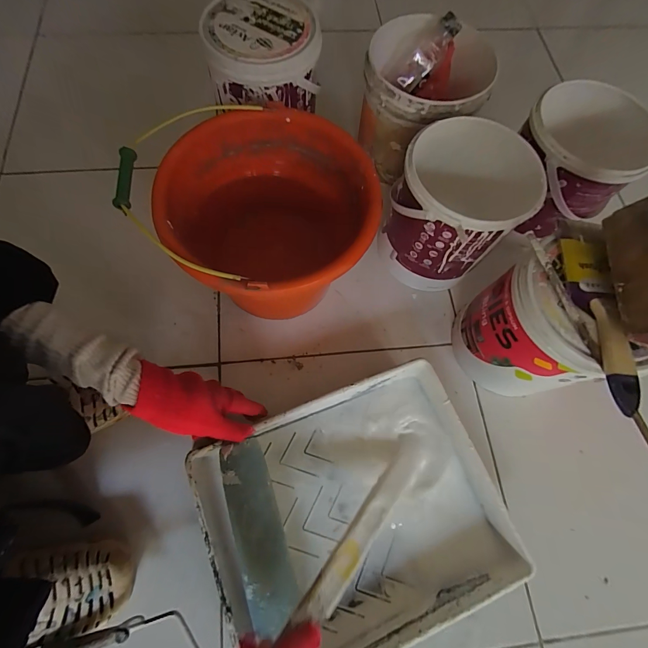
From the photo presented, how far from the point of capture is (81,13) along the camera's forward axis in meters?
1.184

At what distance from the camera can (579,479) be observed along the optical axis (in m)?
0.508

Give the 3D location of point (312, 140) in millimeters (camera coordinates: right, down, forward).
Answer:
(-17, -253, 464)

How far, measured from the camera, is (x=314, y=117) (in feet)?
1.466

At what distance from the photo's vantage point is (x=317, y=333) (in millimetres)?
552

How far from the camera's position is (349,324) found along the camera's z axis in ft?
1.852

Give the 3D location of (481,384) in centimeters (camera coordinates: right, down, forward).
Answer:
(25.0, 9.7, 54.3)

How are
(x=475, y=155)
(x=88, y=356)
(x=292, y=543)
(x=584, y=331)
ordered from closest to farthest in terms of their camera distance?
1. (x=88, y=356)
2. (x=584, y=331)
3. (x=292, y=543)
4. (x=475, y=155)

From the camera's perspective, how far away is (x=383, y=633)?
0.382m

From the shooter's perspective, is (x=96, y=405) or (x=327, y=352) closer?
(x=96, y=405)

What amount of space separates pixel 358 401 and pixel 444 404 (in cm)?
11.8

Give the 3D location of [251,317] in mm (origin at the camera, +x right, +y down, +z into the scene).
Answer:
(-120, -10, 545)

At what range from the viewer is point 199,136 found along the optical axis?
44.0 cm

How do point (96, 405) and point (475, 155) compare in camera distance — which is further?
point (475, 155)

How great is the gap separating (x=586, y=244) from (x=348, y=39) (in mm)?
827

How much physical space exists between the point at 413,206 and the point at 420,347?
0.227 m

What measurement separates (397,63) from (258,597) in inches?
32.00

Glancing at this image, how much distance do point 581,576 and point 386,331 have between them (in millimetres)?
422

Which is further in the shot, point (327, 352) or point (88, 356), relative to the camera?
point (327, 352)

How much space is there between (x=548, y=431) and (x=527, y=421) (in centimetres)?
3.3

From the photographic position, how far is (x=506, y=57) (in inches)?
35.83

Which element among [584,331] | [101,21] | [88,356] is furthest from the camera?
[101,21]

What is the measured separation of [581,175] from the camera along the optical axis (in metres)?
0.471
